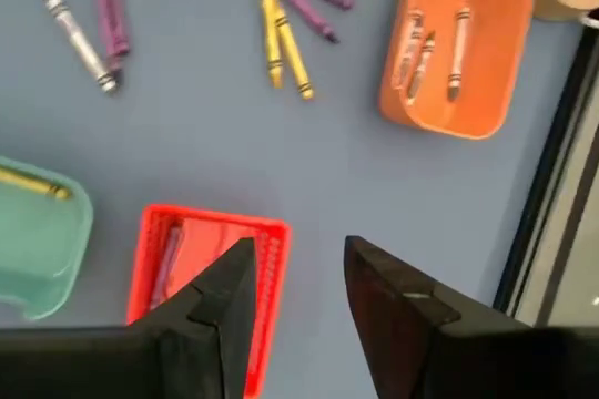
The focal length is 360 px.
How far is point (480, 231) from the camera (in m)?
0.399
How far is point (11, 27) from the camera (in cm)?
27.5
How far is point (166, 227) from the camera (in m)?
0.314
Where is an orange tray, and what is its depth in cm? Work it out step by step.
Location: (469, 118)
Edges: (391, 45), (516, 73)
Apparent span = √((516 - 391)² + (73 - 45)²) = 128 px
True span ≈ 11.2 cm
Distance = focal length × true span / apparent span = 360 × 11.2 / 128 = 31.5 cm
